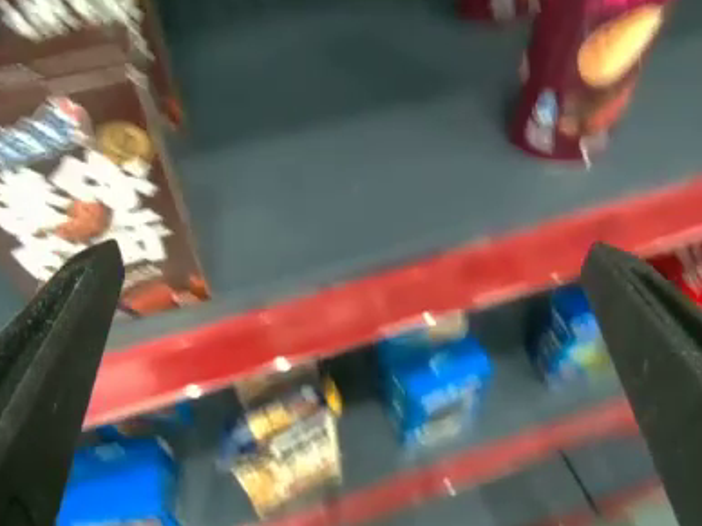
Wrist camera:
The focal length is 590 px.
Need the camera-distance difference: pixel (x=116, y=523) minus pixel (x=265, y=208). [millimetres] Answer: It's 164 mm farther away.
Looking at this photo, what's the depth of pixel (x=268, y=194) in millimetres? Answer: 369 mm or so.
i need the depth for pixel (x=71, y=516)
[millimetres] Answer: Somewhere near 523 mm.
